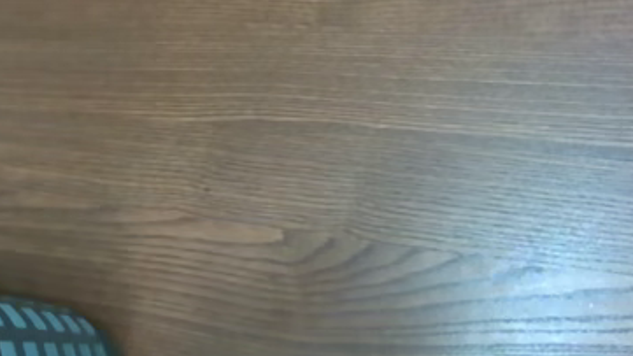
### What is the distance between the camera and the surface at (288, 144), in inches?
The depth of the surface at (288, 144) is 18.2 inches.

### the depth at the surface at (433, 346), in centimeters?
The estimated depth of the surface at (433, 346) from the camera is 40.9 centimeters.

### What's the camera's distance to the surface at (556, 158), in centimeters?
The depth of the surface at (556, 158) is 42.6 centimeters.

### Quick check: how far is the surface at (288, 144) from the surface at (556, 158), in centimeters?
As the crow flies, the surface at (288, 144) to the surface at (556, 158) is 20.0 centimeters.

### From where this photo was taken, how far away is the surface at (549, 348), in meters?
The surface at (549, 348) sits 0.397 meters from the camera.

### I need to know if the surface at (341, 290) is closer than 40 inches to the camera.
yes

